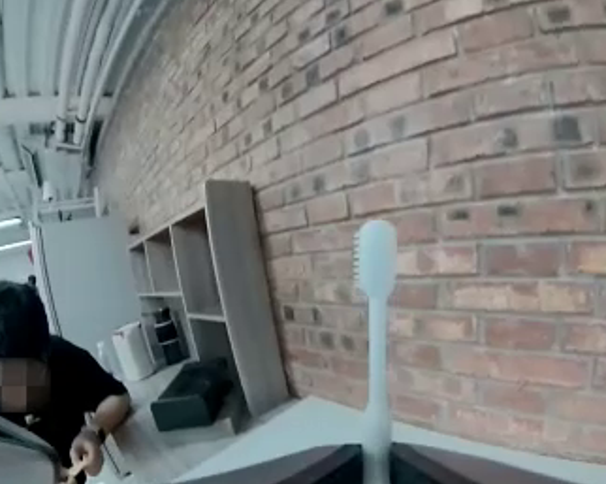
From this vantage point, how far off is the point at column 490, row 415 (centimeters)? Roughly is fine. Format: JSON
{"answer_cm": 36}
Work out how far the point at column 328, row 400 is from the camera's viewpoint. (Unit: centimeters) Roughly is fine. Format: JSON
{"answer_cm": 65}
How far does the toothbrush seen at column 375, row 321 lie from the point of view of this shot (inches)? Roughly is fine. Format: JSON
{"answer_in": 4}
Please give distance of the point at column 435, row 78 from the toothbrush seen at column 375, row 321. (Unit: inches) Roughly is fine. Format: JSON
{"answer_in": 18}
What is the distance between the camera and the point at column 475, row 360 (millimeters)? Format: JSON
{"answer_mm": 380}
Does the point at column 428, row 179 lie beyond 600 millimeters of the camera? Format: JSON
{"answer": false}
